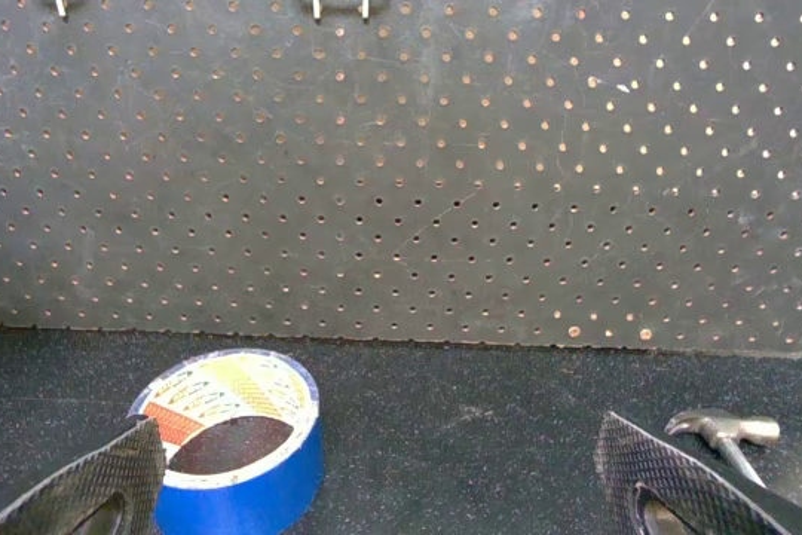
Suppose wrapping paper unrolled sideways across the frame reached the blue tape roll at (229, 431) first and the hammer at (719, 431) second. Which edge, left or right, did it start at?
Answer: Left
If the gripper must avoid moving toward the blue tape roll at (229, 431), should it shift left or right in the camera image?
Answer: Right
After flipping this image so left swaps with right, is the hammer at (719, 431) on the left or right?
Answer: Left
